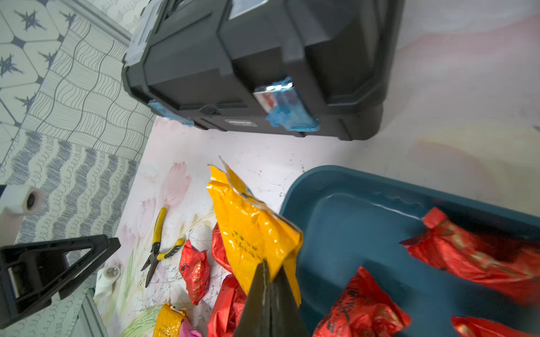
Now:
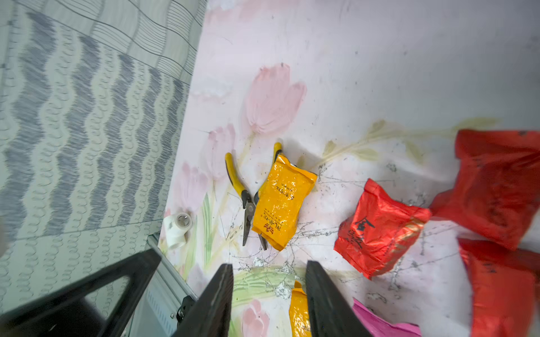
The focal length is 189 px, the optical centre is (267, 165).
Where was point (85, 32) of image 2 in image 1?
[63, 138]
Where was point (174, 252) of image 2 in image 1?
[103, 301]
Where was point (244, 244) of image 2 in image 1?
[146, 288]
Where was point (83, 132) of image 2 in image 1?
[46, 203]
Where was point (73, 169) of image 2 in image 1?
[32, 231]
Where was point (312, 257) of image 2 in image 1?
[178, 294]
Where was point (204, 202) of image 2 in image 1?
[130, 256]
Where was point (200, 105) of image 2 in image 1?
[141, 181]
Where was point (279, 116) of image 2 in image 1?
[177, 195]
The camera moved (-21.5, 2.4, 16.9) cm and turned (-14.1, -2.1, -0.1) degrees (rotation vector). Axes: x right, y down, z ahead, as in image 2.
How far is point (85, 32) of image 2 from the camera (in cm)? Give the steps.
In image 1: (63, 138)
Lens distortion: small, but non-square pixels can throw off triangulation
Depth by eye ≈ 32.9 cm
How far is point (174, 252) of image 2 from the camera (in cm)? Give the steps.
In image 1: (103, 301)
Lens distortion: small, but non-square pixels can throw off triangulation
Depth by eye ≈ 42.8 cm
